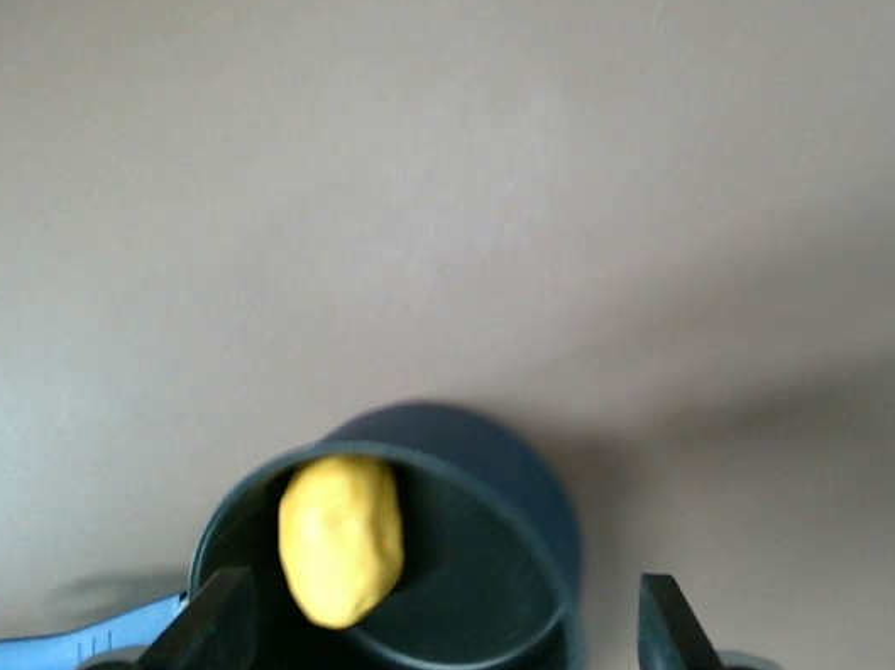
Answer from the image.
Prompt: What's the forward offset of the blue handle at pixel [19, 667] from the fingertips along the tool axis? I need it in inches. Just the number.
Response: 4.8

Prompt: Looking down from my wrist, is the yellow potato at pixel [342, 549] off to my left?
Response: Yep

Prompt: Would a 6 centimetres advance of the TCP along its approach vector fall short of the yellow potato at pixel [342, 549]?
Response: Yep

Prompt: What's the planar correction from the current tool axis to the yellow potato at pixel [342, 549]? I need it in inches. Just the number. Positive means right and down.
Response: -2.2, 1.8

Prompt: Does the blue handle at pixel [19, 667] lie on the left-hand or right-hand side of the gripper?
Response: left

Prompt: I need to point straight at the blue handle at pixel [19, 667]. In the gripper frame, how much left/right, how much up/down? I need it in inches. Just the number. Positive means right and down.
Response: -8.0, 3.9

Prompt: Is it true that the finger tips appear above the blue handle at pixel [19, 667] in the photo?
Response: Yep

